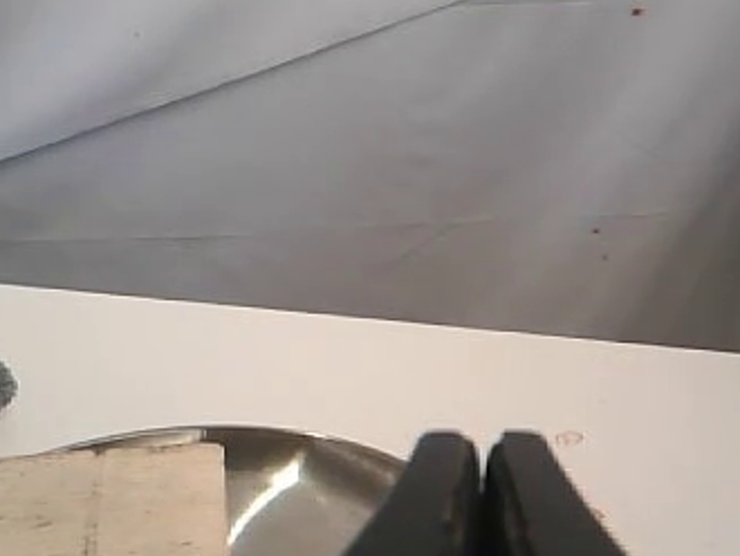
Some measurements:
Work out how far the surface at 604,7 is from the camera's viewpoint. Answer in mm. 1174 mm
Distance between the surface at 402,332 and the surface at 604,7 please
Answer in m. 0.613 m
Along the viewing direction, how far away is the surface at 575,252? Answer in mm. 1274 mm
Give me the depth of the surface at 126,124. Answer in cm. 123.9 cm
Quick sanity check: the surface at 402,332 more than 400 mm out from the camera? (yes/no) Yes
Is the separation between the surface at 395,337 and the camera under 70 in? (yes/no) Yes
